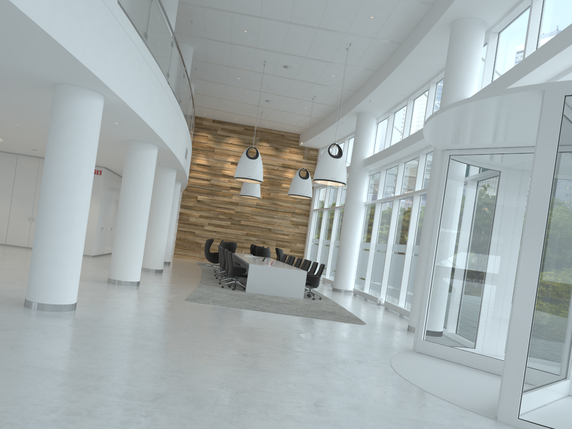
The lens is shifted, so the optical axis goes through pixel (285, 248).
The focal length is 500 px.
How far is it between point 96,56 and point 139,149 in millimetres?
4527

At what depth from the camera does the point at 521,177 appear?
6767 millimetres

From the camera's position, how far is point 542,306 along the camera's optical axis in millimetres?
4483

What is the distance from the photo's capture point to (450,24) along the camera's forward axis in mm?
9880

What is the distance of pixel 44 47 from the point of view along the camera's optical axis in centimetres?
535

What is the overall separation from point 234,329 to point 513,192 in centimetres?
441

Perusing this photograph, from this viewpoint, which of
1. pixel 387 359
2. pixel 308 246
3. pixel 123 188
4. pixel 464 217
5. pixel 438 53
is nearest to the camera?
pixel 387 359

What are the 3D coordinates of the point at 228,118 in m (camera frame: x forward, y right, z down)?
(22.80, -2.66, -5.99)

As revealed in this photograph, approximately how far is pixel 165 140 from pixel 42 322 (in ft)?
17.4

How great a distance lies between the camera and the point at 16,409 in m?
3.35

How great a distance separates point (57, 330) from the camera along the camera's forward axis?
5726 mm

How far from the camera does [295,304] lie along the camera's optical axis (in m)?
11.5

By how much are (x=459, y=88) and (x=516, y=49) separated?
1.14 m

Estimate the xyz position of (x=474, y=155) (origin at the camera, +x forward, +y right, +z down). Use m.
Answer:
(7.26, 2.76, -1.37)

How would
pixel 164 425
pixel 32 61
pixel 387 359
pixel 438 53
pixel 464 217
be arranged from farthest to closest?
pixel 438 53
pixel 464 217
pixel 387 359
pixel 32 61
pixel 164 425

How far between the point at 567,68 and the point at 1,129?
460 inches

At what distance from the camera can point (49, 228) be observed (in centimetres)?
672

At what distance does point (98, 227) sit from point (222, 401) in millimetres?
14386

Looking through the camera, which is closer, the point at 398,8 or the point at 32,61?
the point at 32,61

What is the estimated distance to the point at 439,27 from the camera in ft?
33.0

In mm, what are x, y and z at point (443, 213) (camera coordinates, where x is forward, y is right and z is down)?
(7522, 2388, -542)

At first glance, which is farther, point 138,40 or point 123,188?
point 123,188

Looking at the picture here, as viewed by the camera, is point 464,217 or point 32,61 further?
point 464,217
